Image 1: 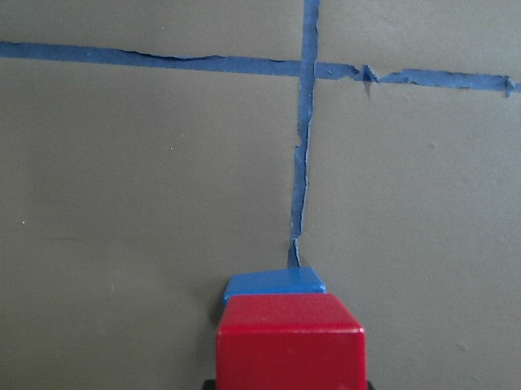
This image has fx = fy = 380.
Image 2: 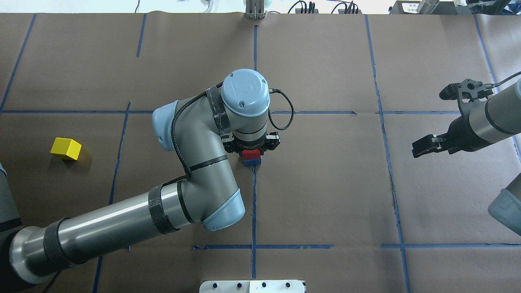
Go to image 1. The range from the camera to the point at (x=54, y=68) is 23.0 centimeters.
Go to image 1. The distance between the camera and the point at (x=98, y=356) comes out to 22.9 centimeters.
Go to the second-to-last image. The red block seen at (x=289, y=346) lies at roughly 13.2 centimeters from the camera.
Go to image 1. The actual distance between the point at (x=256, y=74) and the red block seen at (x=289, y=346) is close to 16.3 centimeters.
